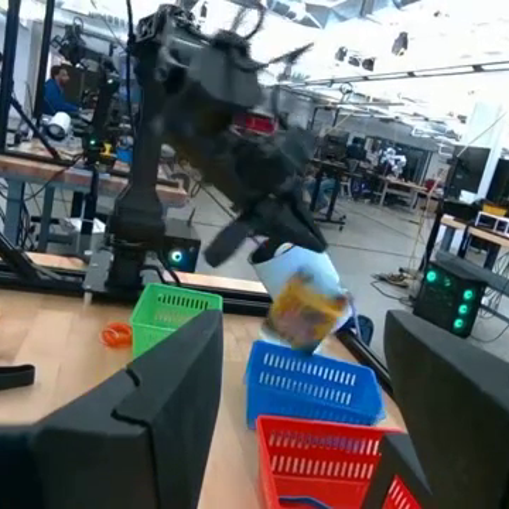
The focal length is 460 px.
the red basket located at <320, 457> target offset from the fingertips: right by 40 millimeters, down by 281 millimeters and forward by 244 millimeters
